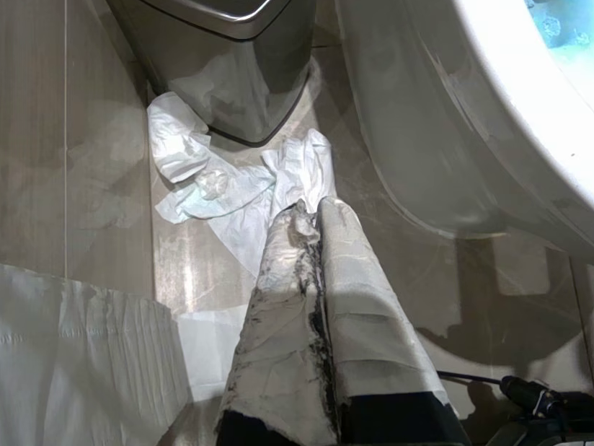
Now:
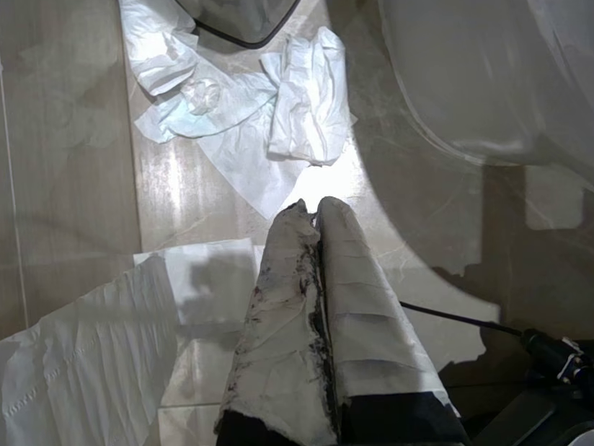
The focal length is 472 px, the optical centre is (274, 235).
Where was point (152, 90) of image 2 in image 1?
[172, 178]
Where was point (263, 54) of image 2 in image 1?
[263, 151]
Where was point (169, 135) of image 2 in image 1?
[184, 216]
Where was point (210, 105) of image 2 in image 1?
[219, 191]
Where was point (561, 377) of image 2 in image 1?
[536, 413]
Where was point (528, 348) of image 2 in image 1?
[507, 394]
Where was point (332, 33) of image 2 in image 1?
[320, 133]
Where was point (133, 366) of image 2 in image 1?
[156, 373]
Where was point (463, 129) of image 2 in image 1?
[433, 206]
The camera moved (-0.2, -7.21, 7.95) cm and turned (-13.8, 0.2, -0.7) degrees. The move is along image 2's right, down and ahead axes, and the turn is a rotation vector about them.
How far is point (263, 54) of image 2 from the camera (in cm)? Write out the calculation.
Match in image 1: (263, 151)
Lens distortion: small
With the camera's turn undone = (263, 151) rotated by (13.8, -0.2, 0.7) degrees = (262, 26)
Parallax in y = 26 - 54 = -28 px
Pixels from centre = 26 - 235 = -209 px
Depth = (focal length * move down - pixels from centre * move ahead) / parallax = (472 * (-7.21) - (-209) * 7.95) / (-28) = (-3403.12 - (-1661.55)) / (-28) = -1741.57 / (-28) = 62.2 cm
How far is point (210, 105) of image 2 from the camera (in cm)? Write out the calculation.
Match in image 1: (219, 191)
Lens distortion: small
With the camera's turn undone = (219, 191) rotated by (13.8, -0.2, 0.7) degrees = (216, 71)
Parallax in y = 71 - 105 = -34 px
Pixels from centre = 71 - 235 = -164 px
Depth = (focal length * move down - pixels from centre * move ahead) / parallax = (472 * (-7.21) - (-164) * 7.95) / (-34) = (-3403.12 - (-1303.8)) / (-34) = -2099.32 / (-34) = 61.7 cm
